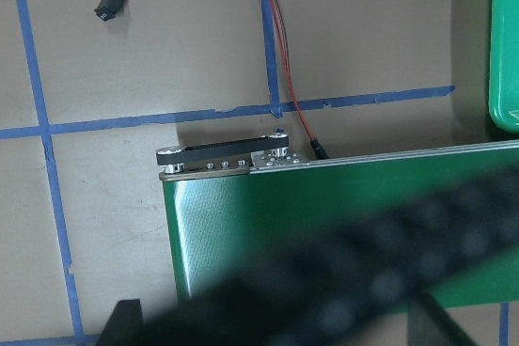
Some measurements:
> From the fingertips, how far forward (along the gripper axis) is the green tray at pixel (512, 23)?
The green tray at pixel (512, 23): 11.6 in.
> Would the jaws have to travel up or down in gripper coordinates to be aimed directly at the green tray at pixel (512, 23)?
Shift up.
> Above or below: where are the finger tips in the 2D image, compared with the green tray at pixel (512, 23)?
The finger tips appear below the green tray at pixel (512, 23) in the 2D image.
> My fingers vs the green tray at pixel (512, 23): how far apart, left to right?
10.3 in to the right or so.
